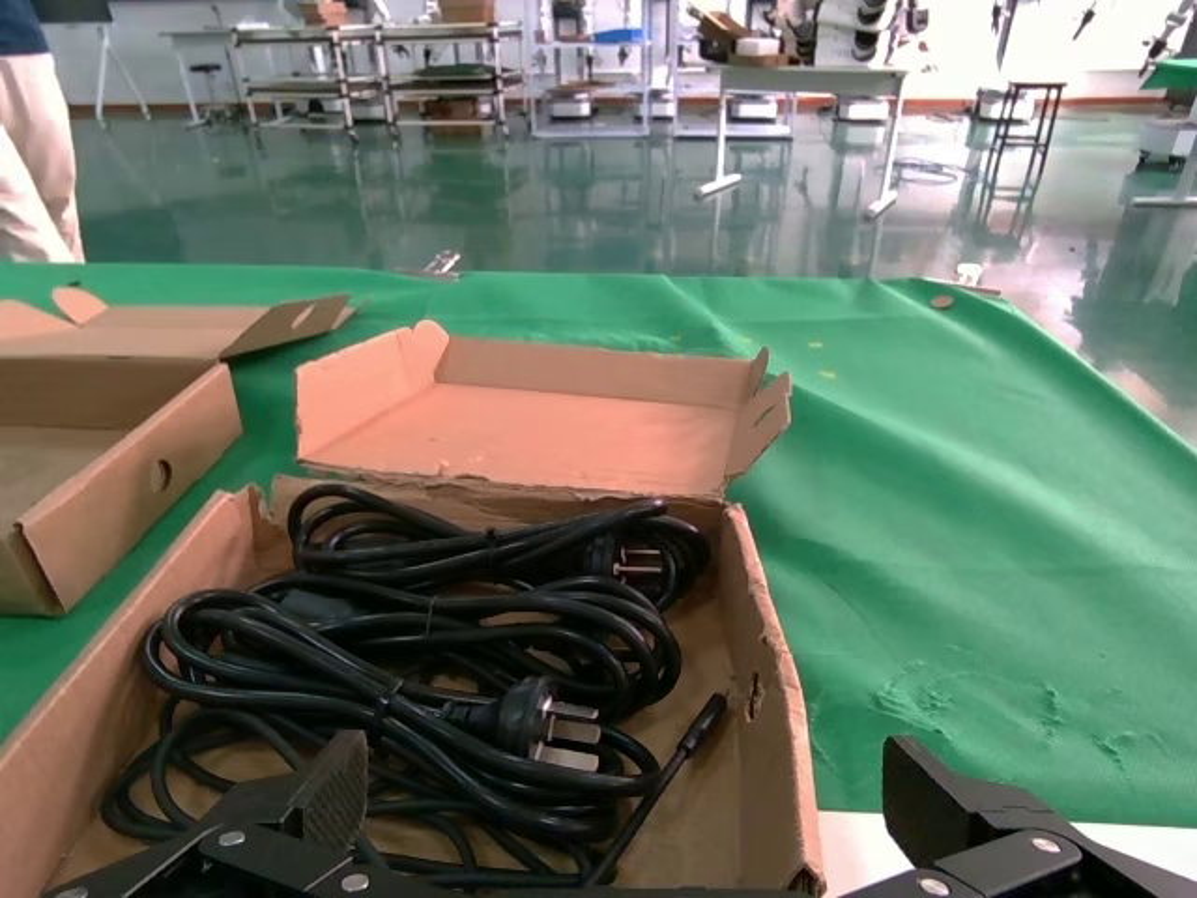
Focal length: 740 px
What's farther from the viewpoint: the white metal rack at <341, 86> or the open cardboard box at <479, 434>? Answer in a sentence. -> My answer is the white metal rack.
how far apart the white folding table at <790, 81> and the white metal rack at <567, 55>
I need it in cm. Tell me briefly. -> Around 189.9 cm, point to point.
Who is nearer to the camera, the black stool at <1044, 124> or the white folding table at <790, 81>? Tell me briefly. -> Should be the white folding table.
